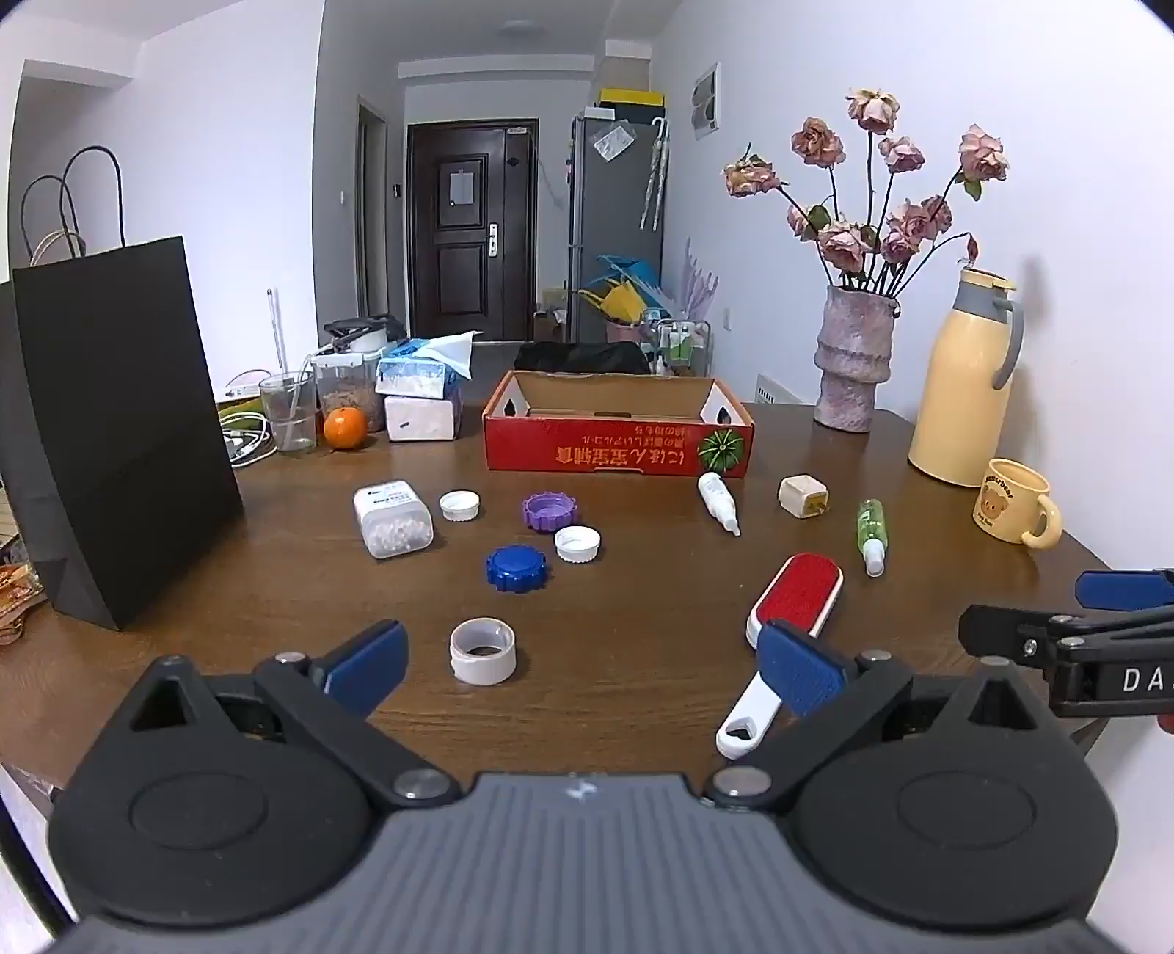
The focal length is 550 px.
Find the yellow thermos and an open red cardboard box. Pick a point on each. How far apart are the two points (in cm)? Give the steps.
Yellow thermos: at (962, 382), depth ≈ 63.0 cm
Open red cardboard box: at (617, 445), depth ≈ 65.7 cm
Offset in the image plane ≈ 50.3 cm
Depth offset = 65.7 - 63.0 = 2.7 cm
Distance = √(offset in the image plane² + depth offset²) = √(50.3² + 2.7²) = 50.4 cm
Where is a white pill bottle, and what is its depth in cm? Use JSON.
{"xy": [393, 518], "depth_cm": 49.0}
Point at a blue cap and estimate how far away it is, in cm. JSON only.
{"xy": [516, 567], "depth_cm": 46.2}
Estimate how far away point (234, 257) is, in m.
2.390
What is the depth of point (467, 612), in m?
0.431
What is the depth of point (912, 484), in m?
0.681
